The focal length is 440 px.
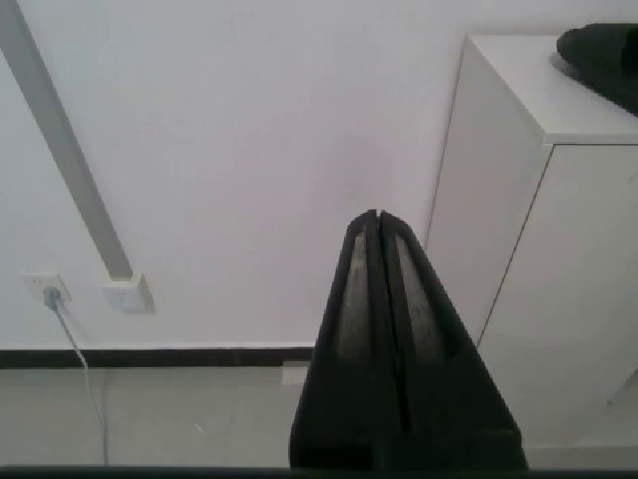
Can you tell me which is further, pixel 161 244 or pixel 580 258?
pixel 161 244

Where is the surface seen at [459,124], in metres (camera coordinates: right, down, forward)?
(0.192, -0.157, 0.586)

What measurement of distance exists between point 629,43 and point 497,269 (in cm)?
24.5

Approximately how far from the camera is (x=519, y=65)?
1.496ft

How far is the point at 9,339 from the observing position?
3.311 ft

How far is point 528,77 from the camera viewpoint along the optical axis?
429 mm

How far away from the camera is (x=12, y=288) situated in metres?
0.894

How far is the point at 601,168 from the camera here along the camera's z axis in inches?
13.87

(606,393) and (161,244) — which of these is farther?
(161,244)

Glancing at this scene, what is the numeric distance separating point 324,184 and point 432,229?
0.666ft

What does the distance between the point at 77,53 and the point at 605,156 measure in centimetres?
62.6

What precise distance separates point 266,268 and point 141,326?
0.340 meters

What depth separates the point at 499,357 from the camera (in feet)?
1.778

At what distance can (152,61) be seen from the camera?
0.590 meters

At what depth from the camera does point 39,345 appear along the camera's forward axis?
101.8 cm

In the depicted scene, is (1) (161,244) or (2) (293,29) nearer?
(2) (293,29)

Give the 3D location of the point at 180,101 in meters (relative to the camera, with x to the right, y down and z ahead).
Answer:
(-0.195, -0.193, 0.626)

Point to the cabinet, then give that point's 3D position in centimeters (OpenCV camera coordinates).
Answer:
(585,266), at (27.5, 2.8, 43.2)
